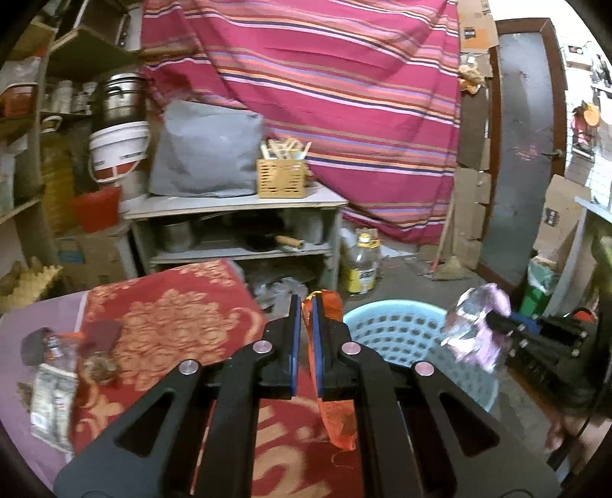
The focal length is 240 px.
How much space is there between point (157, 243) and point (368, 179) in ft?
3.43

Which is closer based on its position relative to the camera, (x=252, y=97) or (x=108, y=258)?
(x=108, y=258)

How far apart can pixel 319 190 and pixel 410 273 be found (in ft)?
2.96

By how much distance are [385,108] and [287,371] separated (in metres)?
1.31

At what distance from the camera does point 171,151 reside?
732 mm

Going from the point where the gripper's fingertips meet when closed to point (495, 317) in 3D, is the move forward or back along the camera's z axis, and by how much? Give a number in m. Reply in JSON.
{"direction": "forward", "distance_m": 0.029}

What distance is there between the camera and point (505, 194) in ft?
3.70

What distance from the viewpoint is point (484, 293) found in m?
0.18

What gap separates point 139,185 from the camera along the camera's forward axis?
804 millimetres

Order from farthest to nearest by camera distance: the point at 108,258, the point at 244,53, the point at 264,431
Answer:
the point at 244,53 > the point at 108,258 > the point at 264,431

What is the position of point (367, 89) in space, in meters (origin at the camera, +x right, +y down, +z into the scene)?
(0.320, -0.800, 1.012)

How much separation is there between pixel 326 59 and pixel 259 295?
3.765 ft

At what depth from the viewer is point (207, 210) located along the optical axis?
0.70 metres

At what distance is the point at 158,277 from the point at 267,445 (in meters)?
0.39

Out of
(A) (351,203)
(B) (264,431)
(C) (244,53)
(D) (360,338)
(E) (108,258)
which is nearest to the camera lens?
(B) (264,431)

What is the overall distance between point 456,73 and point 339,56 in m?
0.85

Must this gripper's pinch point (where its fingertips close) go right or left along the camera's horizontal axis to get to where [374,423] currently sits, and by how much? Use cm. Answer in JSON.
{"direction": "right", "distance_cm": 1.7}

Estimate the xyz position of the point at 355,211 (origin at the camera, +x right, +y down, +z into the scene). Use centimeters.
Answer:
(26.9, -18.0, 127.6)

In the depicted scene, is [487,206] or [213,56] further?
[487,206]

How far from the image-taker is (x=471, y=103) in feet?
3.73

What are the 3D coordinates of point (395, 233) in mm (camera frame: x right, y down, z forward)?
(549, -67, 1388)

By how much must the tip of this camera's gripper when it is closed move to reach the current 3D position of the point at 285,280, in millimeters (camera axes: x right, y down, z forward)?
(-86, 118, 851)

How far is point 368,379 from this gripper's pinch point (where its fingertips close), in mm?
74

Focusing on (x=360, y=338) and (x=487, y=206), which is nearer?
(x=360, y=338)

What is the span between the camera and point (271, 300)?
99.6 cm

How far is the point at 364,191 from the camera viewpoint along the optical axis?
47.09 inches

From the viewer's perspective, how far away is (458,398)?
46 mm
